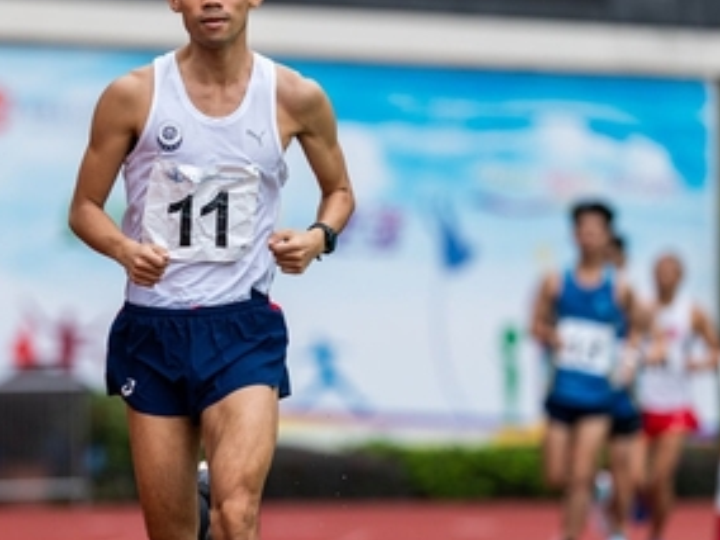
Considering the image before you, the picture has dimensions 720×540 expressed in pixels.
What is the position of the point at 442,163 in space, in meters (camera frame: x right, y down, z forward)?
(0.81, -1.05, 31.77)

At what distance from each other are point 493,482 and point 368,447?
1.26 metres

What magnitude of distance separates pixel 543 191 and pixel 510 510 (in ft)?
14.8

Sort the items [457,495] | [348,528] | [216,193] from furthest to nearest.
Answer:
[457,495]
[348,528]
[216,193]

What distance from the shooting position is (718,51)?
104 ft

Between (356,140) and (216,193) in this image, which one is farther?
(356,140)

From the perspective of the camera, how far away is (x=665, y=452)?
64.4ft

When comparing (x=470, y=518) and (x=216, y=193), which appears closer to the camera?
(x=216, y=193)

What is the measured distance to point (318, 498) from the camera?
29693 mm

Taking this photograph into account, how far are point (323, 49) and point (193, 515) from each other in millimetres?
20909

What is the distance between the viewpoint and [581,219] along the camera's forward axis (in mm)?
17517

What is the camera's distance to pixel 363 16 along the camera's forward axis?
2947 centimetres

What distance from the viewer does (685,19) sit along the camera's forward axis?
30.8 meters

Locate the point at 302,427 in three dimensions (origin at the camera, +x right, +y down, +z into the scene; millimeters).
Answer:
(-546, 1504, 30759)

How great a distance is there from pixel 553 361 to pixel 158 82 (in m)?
8.79

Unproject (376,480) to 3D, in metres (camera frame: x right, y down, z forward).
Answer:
(0.15, 1.98, 30.36)

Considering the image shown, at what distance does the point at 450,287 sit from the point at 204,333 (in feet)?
74.8

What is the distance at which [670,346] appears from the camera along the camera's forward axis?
19968 mm

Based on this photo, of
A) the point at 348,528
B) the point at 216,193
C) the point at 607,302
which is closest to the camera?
the point at 216,193

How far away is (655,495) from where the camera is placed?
19.6 meters

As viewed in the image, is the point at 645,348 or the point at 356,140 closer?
the point at 645,348

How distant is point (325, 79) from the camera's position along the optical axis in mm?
30507

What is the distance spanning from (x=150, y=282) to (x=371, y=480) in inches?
849
